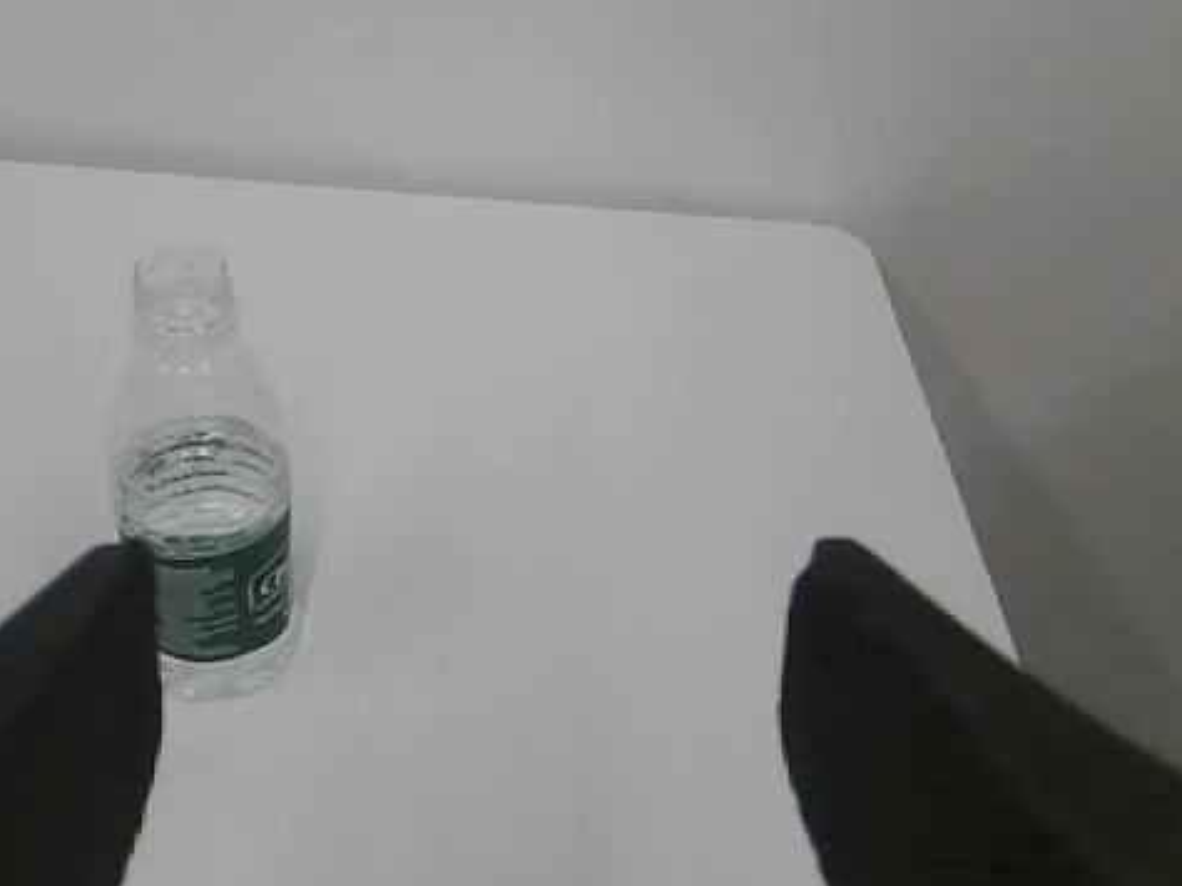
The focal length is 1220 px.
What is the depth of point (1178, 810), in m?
0.074
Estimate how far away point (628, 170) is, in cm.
72.1
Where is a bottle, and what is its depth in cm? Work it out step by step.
Pixel: (200, 439)
Endpoints: (112, 476), (286, 467)
Span in pixels = sqrt((286 - 112)^2 + (476 - 467)^2) = 174 px
Physical span: about 5.5 cm
Depth = focal length * physical span / span in pixels = 1220 * 5.5 / 174 = 38.6 cm
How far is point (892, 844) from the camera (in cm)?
9.4
